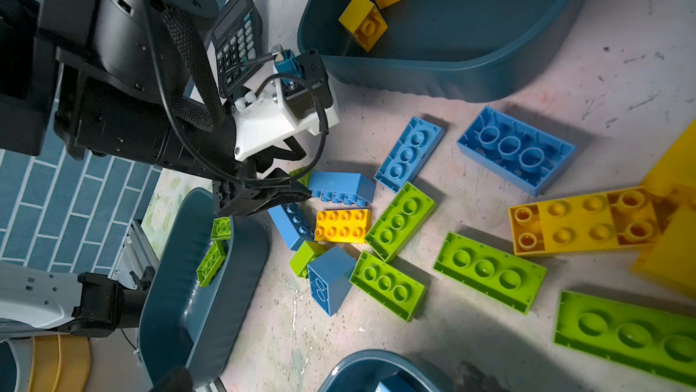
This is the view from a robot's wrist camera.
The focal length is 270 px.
Cutting a strip off one side of this photo to lose the green brick at pixel (x=628, y=341) but keep the yellow brick at pixel (x=341, y=226), which side should I cut, left or right?
Right.
Sweeping your eyes across from the left edge, would the blue tub at pixel (x=192, y=318) be seen before or after the midpoint?
Before.
In a pixel editor, which arrow, right or left, would you hold to drag a marker placed on the yellow brick at pixel (x=341, y=226) over to the green brick at pixel (x=628, y=341)?
Right.
To focus on the green brick at pixel (x=628, y=341) instead of the yellow brick at pixel (x=341, y=226), should a photographer set the lens nearer or farther?
Nearer.
A shout from the camera bounces off each object. Which of the green brick at pixel (x=628, y=341) or the yellow brick at pixel (x=341, y=226) sends its echo back slower?
The yellow brick.
